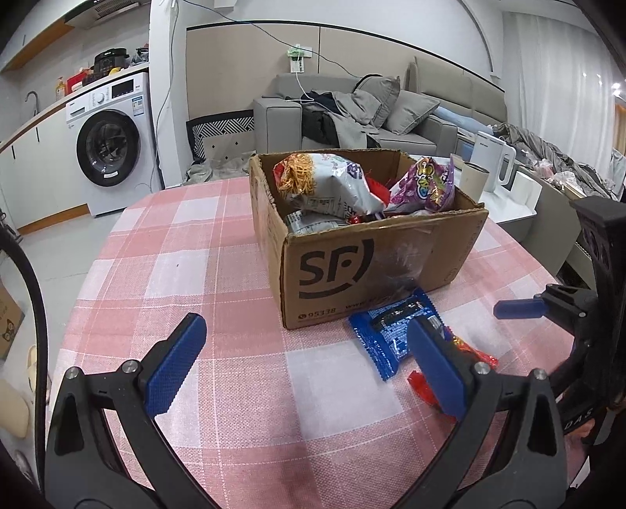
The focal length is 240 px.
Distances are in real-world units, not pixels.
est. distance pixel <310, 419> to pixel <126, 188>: 1604 mm
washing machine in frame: yes
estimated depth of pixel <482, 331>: 190 mm
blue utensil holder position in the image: not found
